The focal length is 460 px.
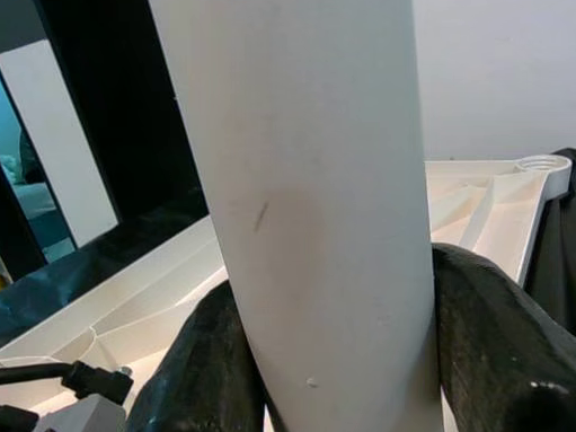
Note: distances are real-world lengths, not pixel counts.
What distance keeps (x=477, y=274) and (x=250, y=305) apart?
0.036 meters

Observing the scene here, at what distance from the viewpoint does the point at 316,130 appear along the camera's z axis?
0.192 feet

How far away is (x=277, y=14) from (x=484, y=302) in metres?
0.048

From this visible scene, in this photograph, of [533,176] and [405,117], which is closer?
[405,117]

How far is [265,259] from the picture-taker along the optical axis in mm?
65

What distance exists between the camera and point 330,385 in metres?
0.068

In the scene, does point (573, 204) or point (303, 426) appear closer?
point (303, 426)

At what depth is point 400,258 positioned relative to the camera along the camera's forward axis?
66mm

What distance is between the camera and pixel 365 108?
0.198 feet

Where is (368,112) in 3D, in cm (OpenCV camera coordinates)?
(1.1, -1.4, 6.0)

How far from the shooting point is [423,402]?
0.075 m

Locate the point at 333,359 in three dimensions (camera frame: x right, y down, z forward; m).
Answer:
(0.007, 0.021, 0.066)

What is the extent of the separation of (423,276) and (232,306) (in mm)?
31

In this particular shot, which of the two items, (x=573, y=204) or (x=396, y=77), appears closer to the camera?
(x=396, y=77)

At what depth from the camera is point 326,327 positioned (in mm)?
65

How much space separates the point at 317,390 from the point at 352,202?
3.0 cm

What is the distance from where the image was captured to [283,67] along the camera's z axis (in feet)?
0.187

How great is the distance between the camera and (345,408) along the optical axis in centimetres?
6.9

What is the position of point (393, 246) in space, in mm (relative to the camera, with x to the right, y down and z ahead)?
(15, 4, 65)

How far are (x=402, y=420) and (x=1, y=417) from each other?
178 mm
